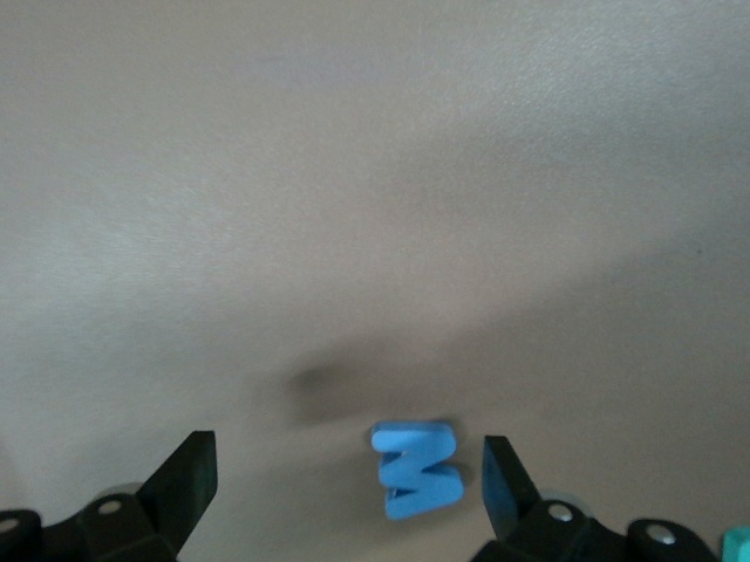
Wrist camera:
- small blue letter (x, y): <416, 470>
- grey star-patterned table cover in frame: NO
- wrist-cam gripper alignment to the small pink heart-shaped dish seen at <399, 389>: No small pink heart-shaped dish visible
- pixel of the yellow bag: Can't see any yellow bag
